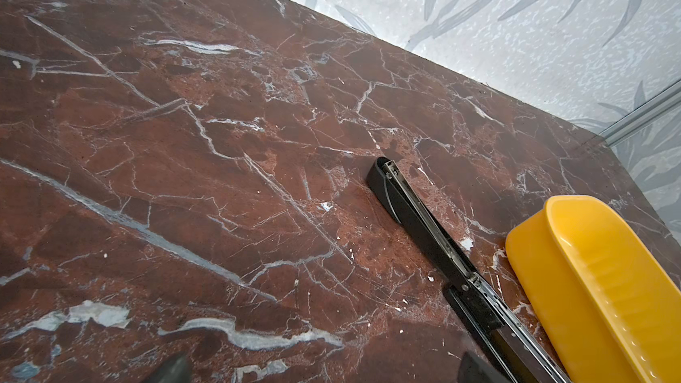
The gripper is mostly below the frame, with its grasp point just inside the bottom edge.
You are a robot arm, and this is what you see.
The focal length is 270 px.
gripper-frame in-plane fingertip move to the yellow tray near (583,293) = right by 242 millimetres / down by 85 millimetres
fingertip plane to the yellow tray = 128 millimetres
